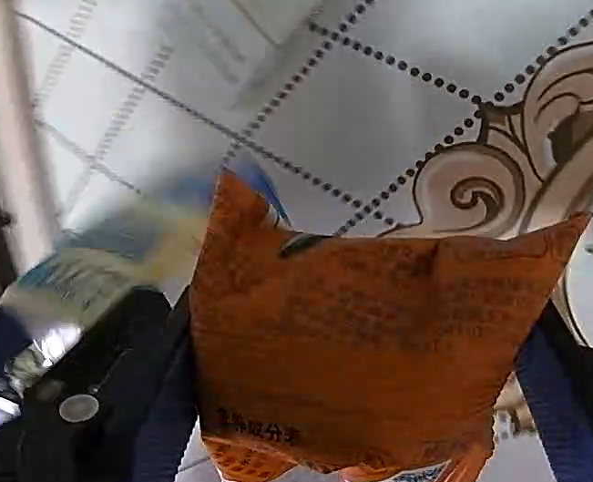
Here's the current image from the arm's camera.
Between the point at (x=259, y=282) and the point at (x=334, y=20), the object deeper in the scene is the point at (x=334, y=20).
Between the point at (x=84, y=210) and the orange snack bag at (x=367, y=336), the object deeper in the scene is the point at (x=84, y=210).
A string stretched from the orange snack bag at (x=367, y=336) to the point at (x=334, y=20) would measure 150 mm.
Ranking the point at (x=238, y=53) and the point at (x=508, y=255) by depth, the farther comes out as the point at (x=238, y=53).
